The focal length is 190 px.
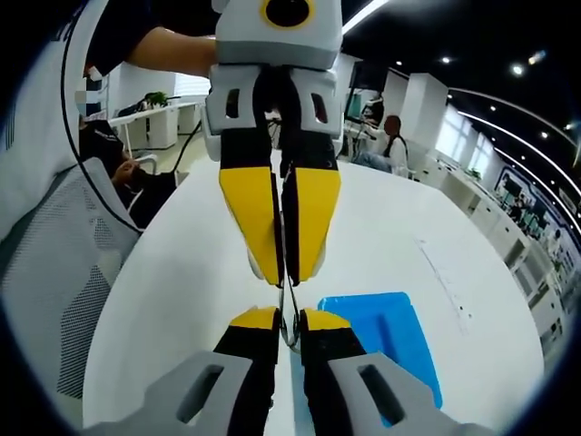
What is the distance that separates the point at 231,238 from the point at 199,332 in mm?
160

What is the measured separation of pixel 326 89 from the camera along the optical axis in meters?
0.096

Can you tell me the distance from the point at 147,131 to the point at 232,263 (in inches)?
147.79

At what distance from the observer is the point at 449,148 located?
360.1cm

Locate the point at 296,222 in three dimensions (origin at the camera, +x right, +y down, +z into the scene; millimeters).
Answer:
(2, 0, 76)

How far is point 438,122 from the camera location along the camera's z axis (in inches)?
116.35

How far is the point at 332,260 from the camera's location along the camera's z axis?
0.300 m

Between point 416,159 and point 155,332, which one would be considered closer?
point 155,332

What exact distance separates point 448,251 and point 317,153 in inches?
20.53

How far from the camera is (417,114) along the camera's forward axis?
2.934 meters

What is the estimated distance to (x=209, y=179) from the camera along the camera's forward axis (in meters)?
0.439

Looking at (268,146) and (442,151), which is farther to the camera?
(442,151)

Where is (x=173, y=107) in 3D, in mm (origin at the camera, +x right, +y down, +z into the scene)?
(-2039, -1977, 2406)

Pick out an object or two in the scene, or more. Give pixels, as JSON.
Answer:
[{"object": "thin metal tweezers", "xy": [290, 341]}, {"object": "mesh chair", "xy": [55, 301]}]

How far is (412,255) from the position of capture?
0.347 m

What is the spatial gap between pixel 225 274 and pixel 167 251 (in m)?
0.102

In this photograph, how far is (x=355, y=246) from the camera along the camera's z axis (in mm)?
338

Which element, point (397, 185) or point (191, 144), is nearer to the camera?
point (397, 185)
